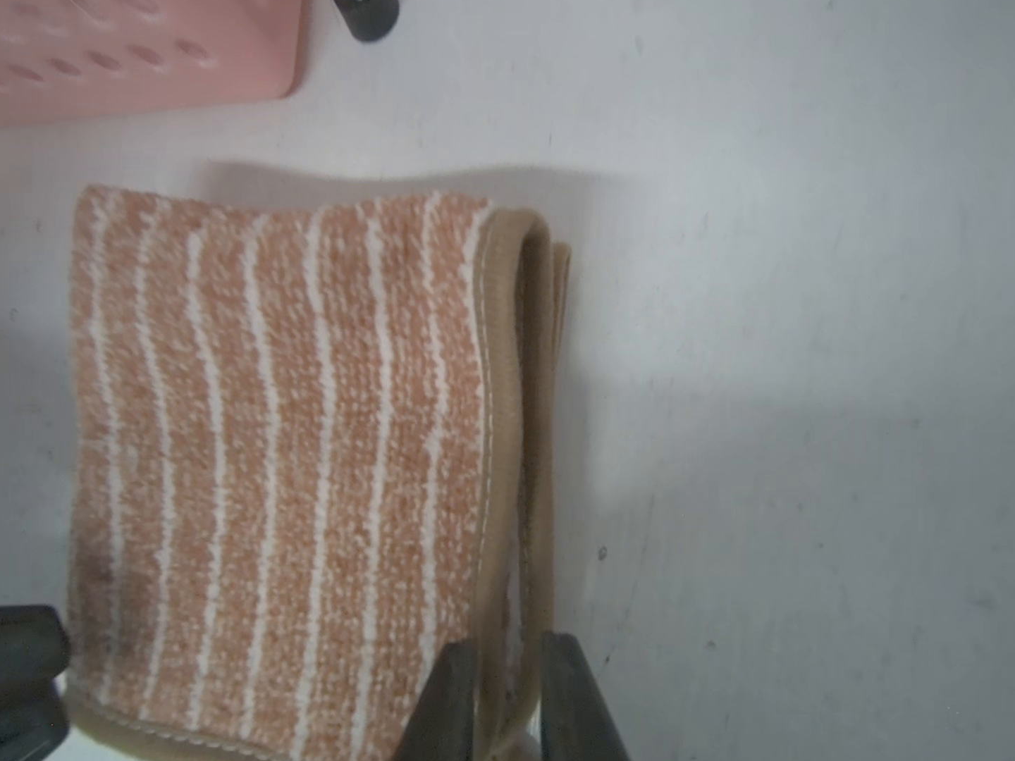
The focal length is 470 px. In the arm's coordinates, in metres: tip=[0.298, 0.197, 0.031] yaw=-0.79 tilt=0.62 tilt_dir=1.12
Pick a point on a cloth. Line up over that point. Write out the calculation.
Cloth: pixel (313, 363)
Spot straight below the gripper: (476, 610)
Offset right in the picture: about -0.033 m
Offset up in the picture: about 0.054 m
Picture right, in the arm's axes = (cos(yaw), sin(yaw)) = (cos(-0.79), sin(-0.79)) = (0.704, -0.710)
Picture up, in the arm's axes = (-sin(yaw), cos(yaw)) = (0.710, 0.704)
Move = offset right * picture right + offset up * picture up = -0.033 * (0.704, -0.710) + 0.054 * (0.710, 0.704) = (0.015, 0.061) m
Goal = tip + move = (0.298, 0.197) + (0.015, 0.061) = (0.313, 0.258) m
Length of the move = sqrt(0.015^2 + 0.061^2) = 0.063 m
Lined up already (within 0.02 m)? 0.063 >= 0.02, so no
